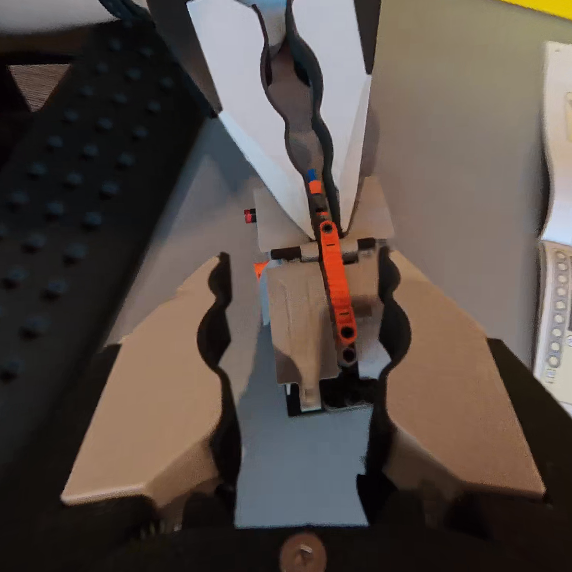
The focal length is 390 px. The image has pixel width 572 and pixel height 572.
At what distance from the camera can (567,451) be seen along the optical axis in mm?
64

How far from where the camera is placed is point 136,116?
255 millimetres

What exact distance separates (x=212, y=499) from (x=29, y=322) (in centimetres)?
19.1

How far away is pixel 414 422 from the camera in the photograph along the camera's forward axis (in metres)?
0.071

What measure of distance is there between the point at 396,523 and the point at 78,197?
0.241 meters

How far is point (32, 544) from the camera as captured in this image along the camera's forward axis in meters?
0.057

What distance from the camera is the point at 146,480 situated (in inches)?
2.55

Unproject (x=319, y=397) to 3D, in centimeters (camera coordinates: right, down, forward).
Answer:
(1.4, 4.3, 14.9)

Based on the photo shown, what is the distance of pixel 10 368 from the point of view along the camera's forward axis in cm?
20.1

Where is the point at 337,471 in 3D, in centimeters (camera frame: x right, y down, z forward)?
(2.8, 9.5, 19.6)

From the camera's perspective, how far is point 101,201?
0.765ft

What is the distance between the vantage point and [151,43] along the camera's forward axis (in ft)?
0.908

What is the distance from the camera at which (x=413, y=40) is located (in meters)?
0.299

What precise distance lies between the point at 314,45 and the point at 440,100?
0.166 meters

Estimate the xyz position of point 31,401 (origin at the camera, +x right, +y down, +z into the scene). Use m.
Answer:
(-0.123, 0.056, 0.196)
